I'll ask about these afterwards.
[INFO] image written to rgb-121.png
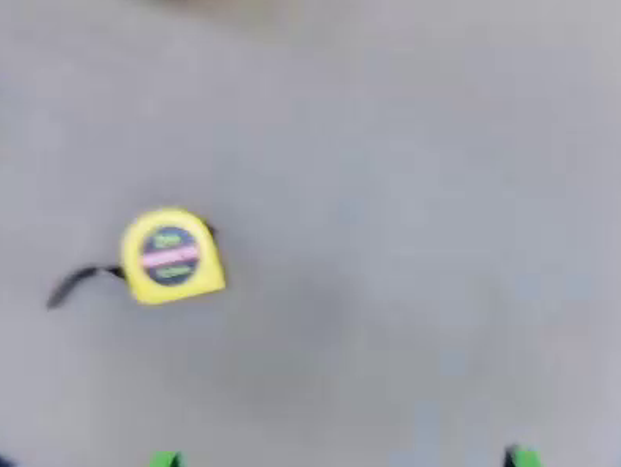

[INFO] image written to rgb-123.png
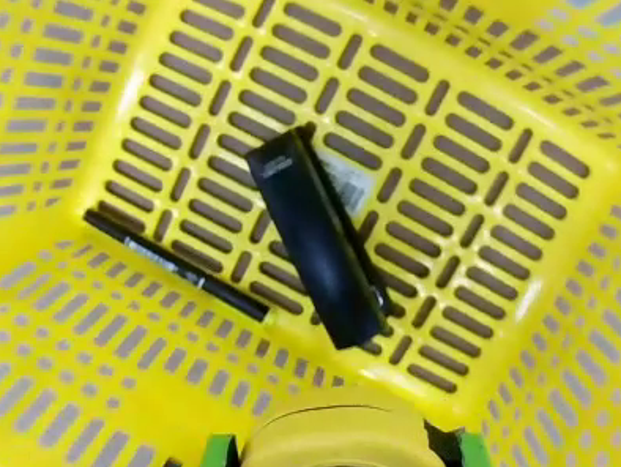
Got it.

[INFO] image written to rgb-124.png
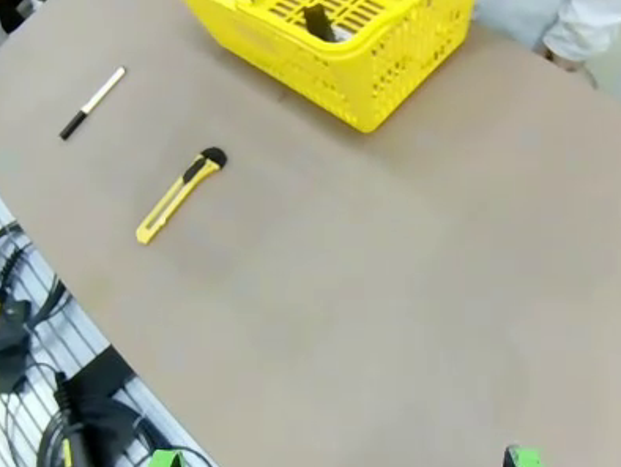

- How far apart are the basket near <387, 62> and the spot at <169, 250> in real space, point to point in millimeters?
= 322
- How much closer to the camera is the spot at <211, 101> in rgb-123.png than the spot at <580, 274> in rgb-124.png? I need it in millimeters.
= 213
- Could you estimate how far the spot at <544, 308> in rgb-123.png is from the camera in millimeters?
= 307
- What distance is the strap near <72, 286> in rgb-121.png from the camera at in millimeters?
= 373
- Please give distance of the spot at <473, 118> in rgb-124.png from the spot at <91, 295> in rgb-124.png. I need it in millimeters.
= 495
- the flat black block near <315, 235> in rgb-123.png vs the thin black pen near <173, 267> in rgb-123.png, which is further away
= thin black pen
